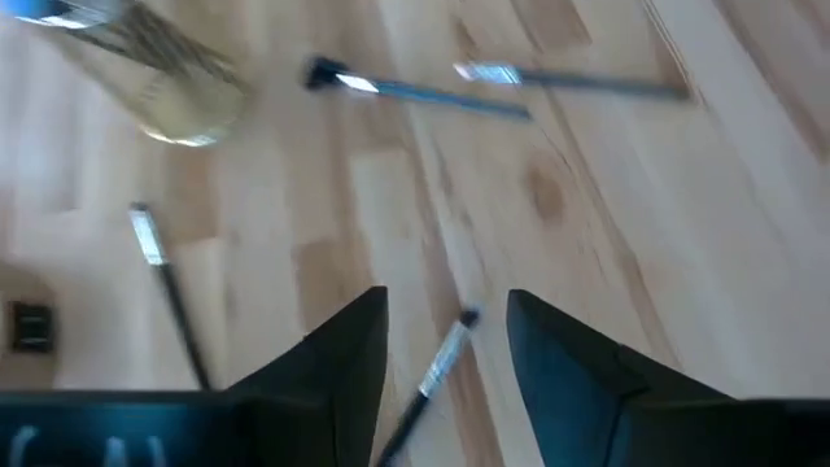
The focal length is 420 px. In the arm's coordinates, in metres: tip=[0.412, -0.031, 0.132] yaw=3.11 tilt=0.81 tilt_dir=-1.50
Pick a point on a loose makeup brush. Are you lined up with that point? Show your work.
Loose makeup brush: pixel (435, 376)
Going straight down, the gripper lands at: (463, 376)
Gap right in the image ≈ -0.015 m
Gap up in the image ≈ 0.001 m
Image right, in the arm's axes = (cos(yaw), sin(yaw)) = (cos(3.11), sin(3.11)) = (-1.000, 0.032)
Image up, in the arm's axes = (-sin(yaw), cos(yaw)) = (-0.032, -1.000)
Move = gap right × image right + gap up × image up = -0.015 × (-1.000, 0.032) + 0.001 × (-0.032, -1.000) = (0.015, -0.001) m
New position = tip + move = (0.412, -0.031) + (0.015, -0.001) = (0.427, -0.032) m
Distance to move = √(0.015² + (-0.001)²) = 0.015 m
Lined up (within 0.02 m)? 0.015 < 0.02, so yes
